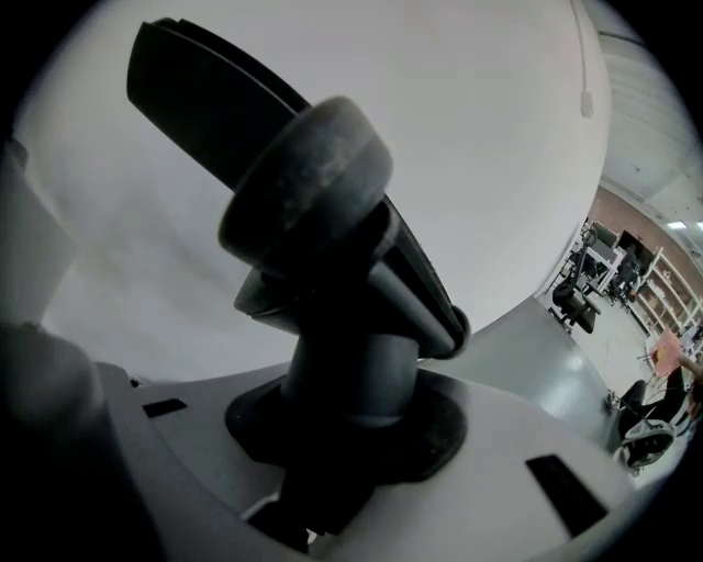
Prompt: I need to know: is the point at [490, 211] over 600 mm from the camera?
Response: No.

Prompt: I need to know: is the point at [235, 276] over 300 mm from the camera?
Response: No.

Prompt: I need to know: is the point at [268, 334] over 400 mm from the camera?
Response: No.

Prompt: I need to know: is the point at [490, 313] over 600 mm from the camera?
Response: Yes.

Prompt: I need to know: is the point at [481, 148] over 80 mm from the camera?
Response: Yes.

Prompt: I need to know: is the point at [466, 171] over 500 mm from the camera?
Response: No.

